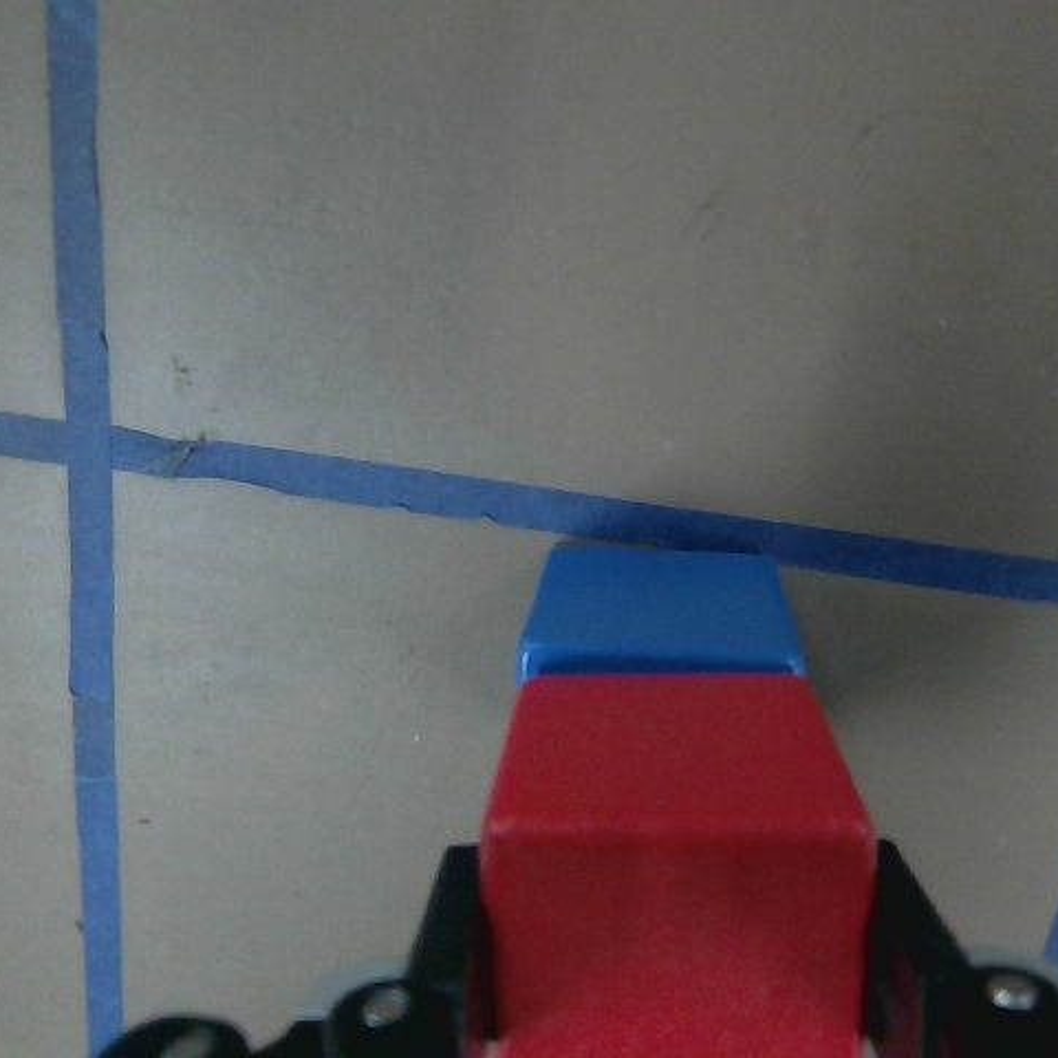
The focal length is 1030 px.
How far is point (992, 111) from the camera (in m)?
0.187
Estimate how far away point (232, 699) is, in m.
0.238
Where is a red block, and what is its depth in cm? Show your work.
Location: (677, 854)
Opposite edges: (481, 866), (873, 866)
Size in pixels = 873 − 481 = 392 px
Real size ≈ 4.9 cm
Distance = focal length × real size ÷ size in pixels = 1030 × 4.9 ÷ 392 = 12.9 cm
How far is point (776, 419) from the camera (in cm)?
20.8
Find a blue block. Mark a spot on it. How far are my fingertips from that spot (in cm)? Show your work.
Where the fingertips would meet: pixel (666, 898), depth ≈ 16.0 cm
Blue block: pixel (613, 607), depth ≈ 18.9 cm
Forward = object depth − fingertip depth = 18.9 − 16.0 = 2.9 cm
Right of the fingertips ≈ -0.8 cm
Down from the fingertips ≈ -4.3 cm
Distance = √(forward² + right² + down²) = √(2.9² + (-0.8)² + (-4.3)²) = 5.2 cm
